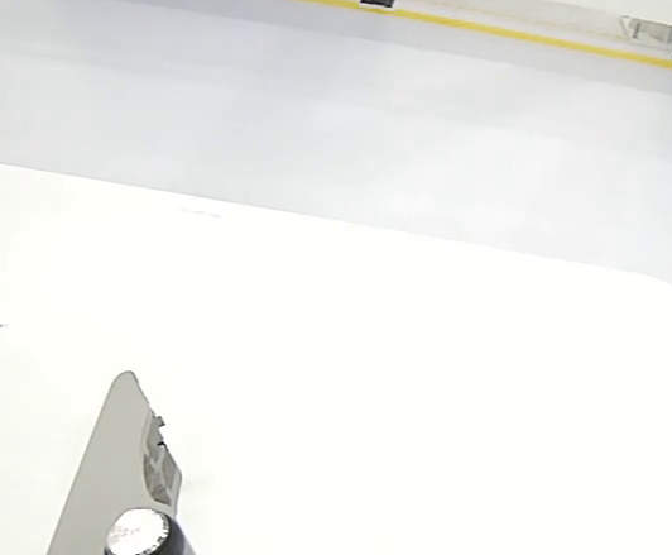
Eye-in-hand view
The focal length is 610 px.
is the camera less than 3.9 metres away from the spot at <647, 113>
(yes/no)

yes

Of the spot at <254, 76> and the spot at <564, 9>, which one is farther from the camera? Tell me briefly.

The spot at <564, 9>, by depth.

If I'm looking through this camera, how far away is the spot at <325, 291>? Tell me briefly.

0.41 metres or so.

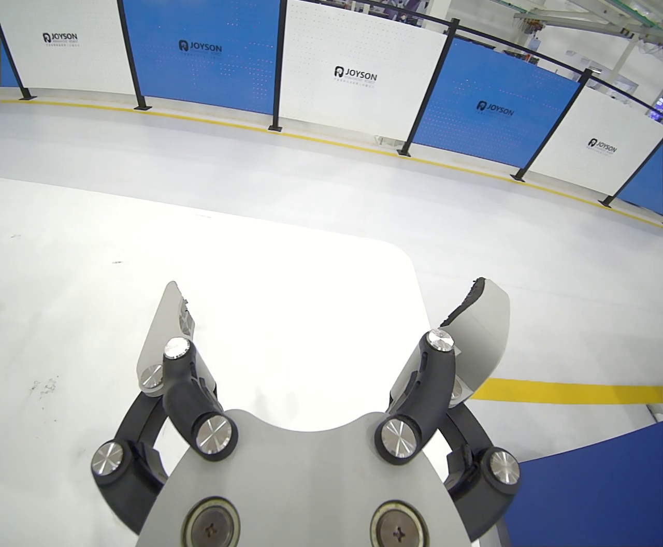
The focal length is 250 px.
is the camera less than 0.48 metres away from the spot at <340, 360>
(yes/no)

yes

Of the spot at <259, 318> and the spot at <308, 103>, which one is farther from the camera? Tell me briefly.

The spot at <308, 103>, by depth.

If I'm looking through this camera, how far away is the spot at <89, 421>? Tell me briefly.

0.21 metres or so.

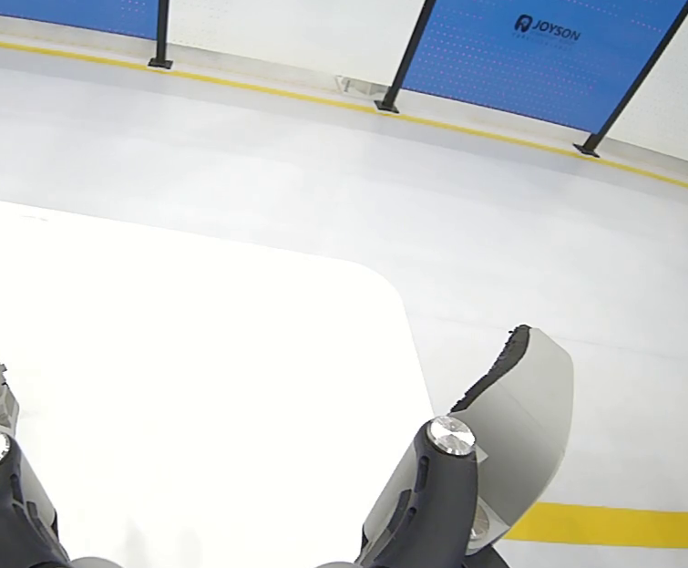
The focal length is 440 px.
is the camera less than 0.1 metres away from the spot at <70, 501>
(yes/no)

no

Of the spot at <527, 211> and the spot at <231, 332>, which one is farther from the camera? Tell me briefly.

The spot at <527, 211>, by depth.

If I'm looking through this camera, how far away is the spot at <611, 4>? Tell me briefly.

2.64 metres or so.

